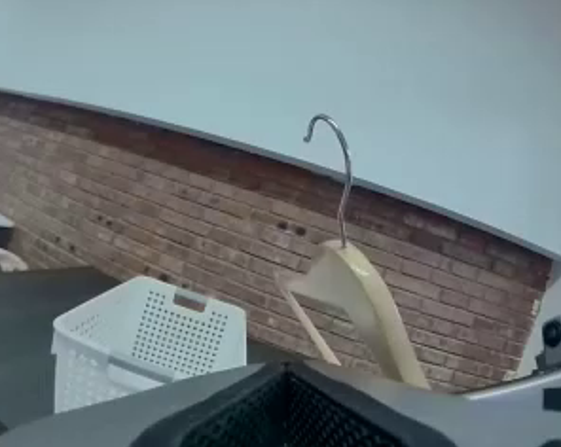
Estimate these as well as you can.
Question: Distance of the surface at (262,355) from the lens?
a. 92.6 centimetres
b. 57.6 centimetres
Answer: a

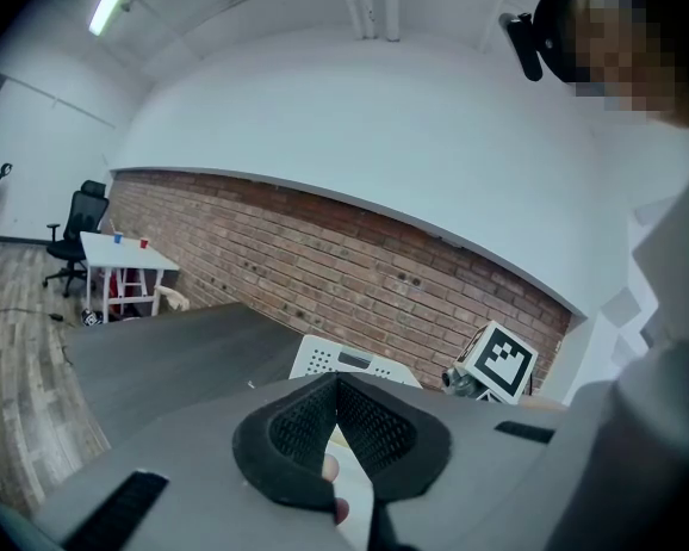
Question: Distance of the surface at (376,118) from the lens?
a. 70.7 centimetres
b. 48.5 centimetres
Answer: a

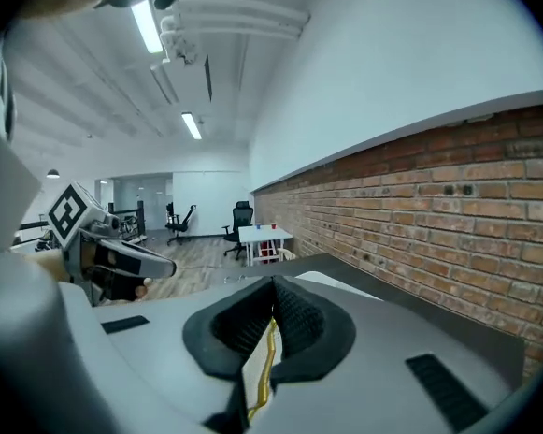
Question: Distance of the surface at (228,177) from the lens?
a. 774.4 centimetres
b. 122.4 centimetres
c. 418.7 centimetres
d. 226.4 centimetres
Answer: c

